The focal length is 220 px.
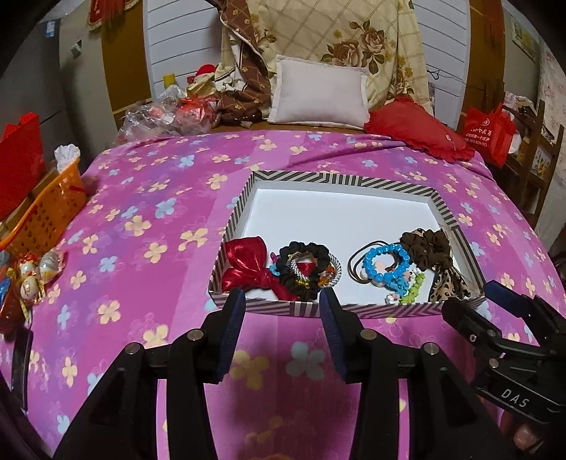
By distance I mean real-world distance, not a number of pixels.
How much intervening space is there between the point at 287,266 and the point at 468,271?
9.90 inches

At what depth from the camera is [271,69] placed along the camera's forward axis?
2.414 feet

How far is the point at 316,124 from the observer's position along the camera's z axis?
0.741 metres

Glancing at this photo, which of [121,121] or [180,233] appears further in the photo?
[121,121]

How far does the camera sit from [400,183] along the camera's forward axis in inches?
12.78

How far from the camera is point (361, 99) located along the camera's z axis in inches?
28.78

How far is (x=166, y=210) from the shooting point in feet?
1.069

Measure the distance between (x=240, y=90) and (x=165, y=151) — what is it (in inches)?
16.09

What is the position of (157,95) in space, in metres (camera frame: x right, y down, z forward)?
(-0.695, -0.782, 0.858)

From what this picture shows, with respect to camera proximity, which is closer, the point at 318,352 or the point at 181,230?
the point at 318,352

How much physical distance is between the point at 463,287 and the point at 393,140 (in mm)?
539

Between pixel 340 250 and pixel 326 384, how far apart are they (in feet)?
0.533

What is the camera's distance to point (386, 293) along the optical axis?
0.223 m

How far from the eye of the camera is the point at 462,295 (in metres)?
0.185

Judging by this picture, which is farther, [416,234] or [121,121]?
[121,121]

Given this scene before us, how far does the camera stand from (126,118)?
55.2cm

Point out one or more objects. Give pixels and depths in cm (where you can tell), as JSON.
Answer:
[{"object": "red cushion", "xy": [417, 133], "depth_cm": 55.1}, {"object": "orange basket", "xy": [46, 209]}, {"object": "blue bead bracelet", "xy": [387, 260]}, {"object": "white pillow", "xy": [318, 94], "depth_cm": 71.0}, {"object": "striped box", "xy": [339, 178], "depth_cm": 33.6}, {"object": "red bow", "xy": [247, 263], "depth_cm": 22.8}]

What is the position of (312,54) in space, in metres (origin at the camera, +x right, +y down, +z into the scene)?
(0.130, -0.816, 0.706)
